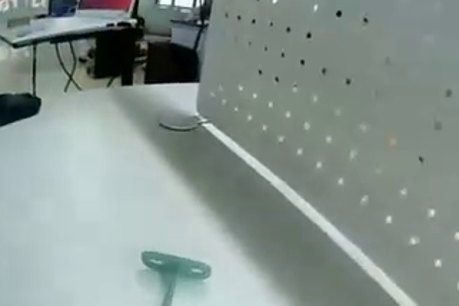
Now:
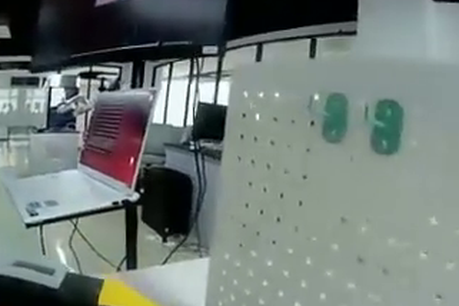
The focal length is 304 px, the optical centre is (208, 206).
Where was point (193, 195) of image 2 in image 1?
[198, 70]
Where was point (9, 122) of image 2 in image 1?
[9, 16]
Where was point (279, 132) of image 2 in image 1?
out of view
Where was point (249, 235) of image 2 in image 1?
[249, 3]
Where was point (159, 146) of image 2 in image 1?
[165, 25]
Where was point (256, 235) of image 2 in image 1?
out of view
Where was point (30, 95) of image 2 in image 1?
out of view
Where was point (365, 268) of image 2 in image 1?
out of view
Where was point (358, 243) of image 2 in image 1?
out of view
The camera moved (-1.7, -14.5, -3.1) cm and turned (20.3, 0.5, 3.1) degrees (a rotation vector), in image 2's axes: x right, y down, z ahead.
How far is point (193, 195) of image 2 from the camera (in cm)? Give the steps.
In image 1: (198, 70)
Lens distortion: too large to triangulate
Depth: about 265.2 cm
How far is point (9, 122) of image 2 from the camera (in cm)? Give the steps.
In image 1: (9, 16)
Lens distortion: too large to triangulate
Depth: about 480.4 cm
